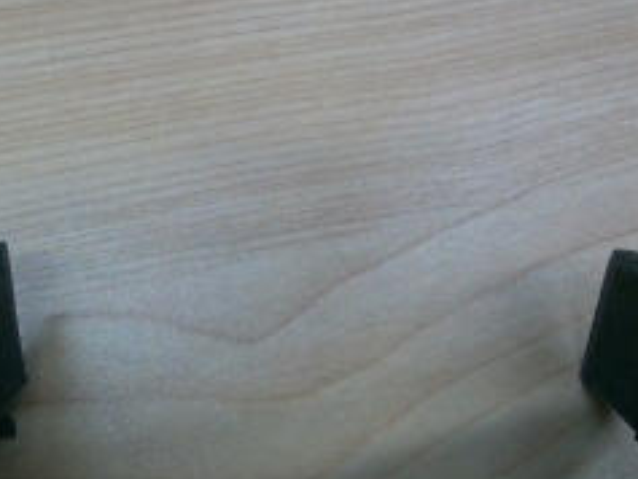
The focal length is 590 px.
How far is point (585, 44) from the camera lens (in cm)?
17.3

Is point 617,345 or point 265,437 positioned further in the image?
point 265,437

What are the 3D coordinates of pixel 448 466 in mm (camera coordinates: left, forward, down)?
(-27, 127, 48)

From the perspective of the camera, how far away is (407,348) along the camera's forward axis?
5.27 inches

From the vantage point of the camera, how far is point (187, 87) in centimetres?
14.7

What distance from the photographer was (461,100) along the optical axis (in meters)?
0.159

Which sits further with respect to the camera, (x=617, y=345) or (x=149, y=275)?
(x=149, y=275)

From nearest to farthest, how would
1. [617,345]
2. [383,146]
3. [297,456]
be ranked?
1. [617,345]
2. [297,456]
3. [383,146]

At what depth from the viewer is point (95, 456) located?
11.5 centimetres

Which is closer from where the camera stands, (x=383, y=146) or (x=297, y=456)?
(x=297, y=456)

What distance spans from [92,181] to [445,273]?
8.6 cm

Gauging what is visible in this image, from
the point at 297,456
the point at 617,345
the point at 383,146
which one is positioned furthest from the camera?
the point at 383,146

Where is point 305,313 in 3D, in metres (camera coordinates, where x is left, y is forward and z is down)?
(0.003, 0.133, 0.017)

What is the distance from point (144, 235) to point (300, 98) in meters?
0.054

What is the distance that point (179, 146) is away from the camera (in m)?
0.141

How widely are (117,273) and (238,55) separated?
0.066m

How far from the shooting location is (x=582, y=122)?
16.3 centimetres

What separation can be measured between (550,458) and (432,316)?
3.9 centimetres

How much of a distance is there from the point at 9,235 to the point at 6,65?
0.046 meters

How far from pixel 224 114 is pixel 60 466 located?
90 mm

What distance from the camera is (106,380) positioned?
0.395 ft

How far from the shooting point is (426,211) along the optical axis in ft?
0.481

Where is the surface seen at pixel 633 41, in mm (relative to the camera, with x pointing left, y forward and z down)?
(-88, 176, -56)
